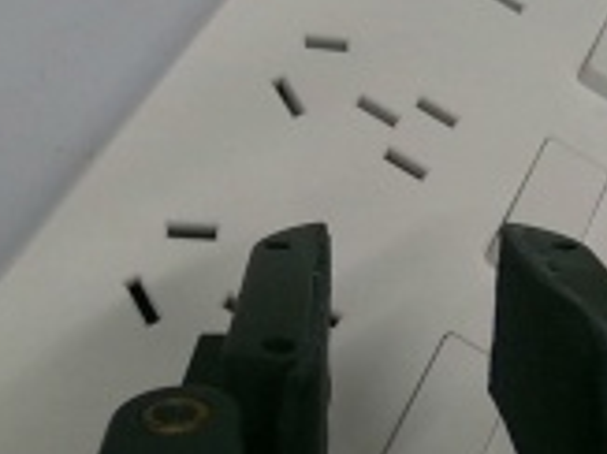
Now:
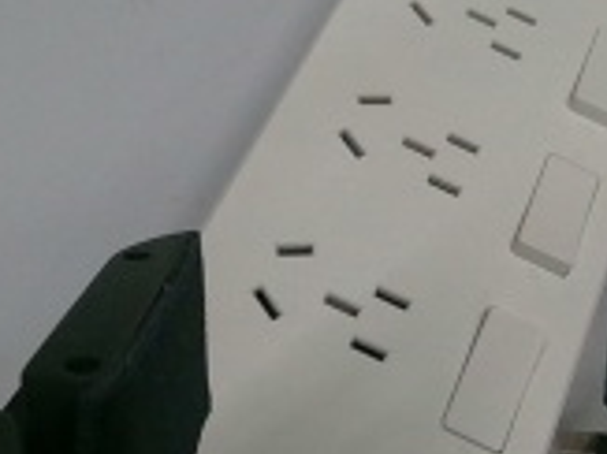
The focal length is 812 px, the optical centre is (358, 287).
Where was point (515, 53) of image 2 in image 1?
[517, 5]
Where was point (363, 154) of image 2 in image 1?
[301, 112]
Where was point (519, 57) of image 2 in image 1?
[522, 10]
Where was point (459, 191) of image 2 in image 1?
[425, 174]
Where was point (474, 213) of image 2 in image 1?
[442, 205]
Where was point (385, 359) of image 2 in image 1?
hidden
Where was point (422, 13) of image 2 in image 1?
out of view
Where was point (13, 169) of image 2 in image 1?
out of view
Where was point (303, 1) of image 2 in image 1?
out of view
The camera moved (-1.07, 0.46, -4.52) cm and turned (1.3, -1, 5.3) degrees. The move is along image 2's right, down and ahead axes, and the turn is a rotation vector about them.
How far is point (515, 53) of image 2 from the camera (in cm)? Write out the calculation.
In image 1: (517, 5)
Lens distortion: small
With the camera's turn undone = (517, 5) rotated by (-1.3, 1, -5.3) degrees = (505, 11)
Parallax in y = 11 - 53 = -42 px
Pixels from centre = 11 - 287 = -276 px
Depth = (focal length * move down - pixels from centre * move ahead) / parallax = (812 * 0.46 - (-276) * (-4.52)) / (-42) = (373.52 - 1247.52) / (-42) = -874 / (-42) = 20.8 cm
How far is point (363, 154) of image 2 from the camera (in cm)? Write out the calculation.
In image 1: (301, 112)
Lens distortion: small
With the camera's turn undone = (301, 112) rotated by (-1.3, 1, -5.3) degrees = (300, 137)
Parallax in x = 300 - 363 = -63 px
Pixels from centre = 300 - 358 = -58 px
Depth = (focal length * move right - pixels from centre * move ahead) / parallax = (812 * (-1.07) - (-58) * (-4.52)) / (-63) = (-868.84 - 262.16) / (-63) = -1131 / (-63) = 18.0 cm
